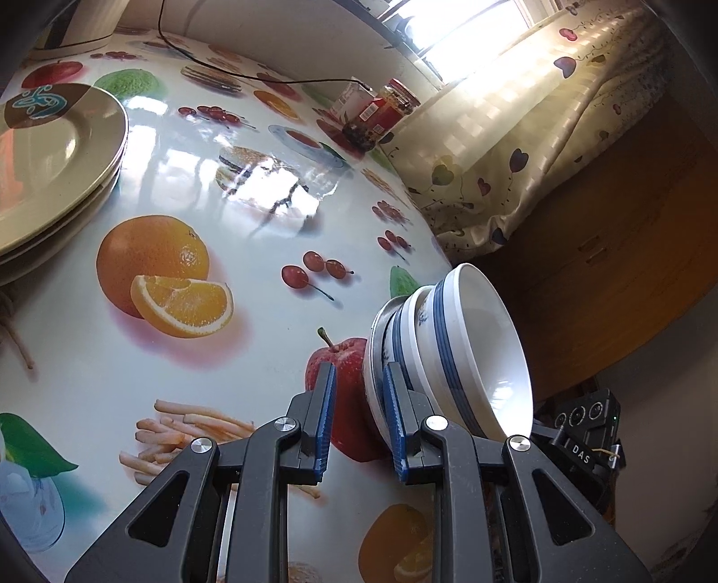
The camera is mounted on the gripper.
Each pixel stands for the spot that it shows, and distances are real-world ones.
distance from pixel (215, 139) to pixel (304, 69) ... 0.425 m.
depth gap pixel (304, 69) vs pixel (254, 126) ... 0.185 m.
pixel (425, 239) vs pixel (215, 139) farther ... Pixel (425, 239).
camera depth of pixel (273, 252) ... 0.177 m.
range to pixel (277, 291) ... 0.164 m.
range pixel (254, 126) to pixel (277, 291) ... 0.205 m.
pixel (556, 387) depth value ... 0.780 m.
